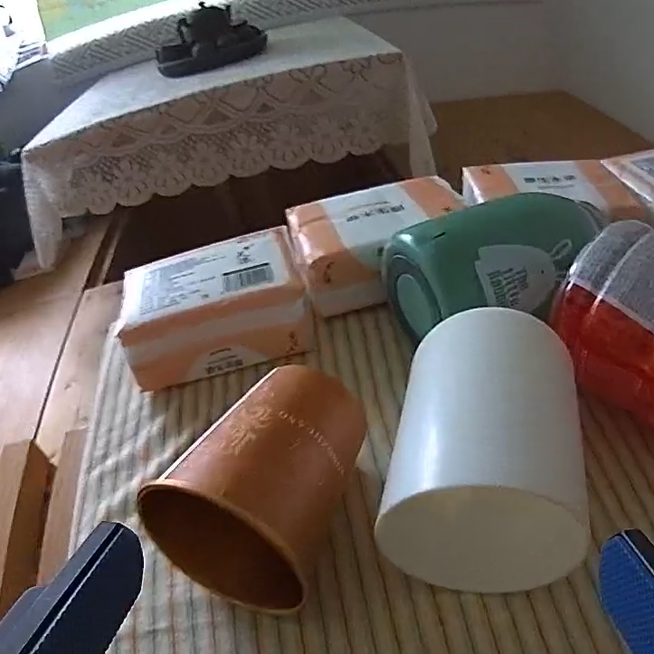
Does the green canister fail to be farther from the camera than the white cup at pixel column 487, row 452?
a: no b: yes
a
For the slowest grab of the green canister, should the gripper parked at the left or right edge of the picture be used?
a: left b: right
a
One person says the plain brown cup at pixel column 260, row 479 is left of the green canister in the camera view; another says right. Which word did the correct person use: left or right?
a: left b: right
a
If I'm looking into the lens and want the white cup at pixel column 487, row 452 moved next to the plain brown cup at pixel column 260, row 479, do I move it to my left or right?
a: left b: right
b
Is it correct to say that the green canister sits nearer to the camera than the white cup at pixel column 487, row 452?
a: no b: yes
a
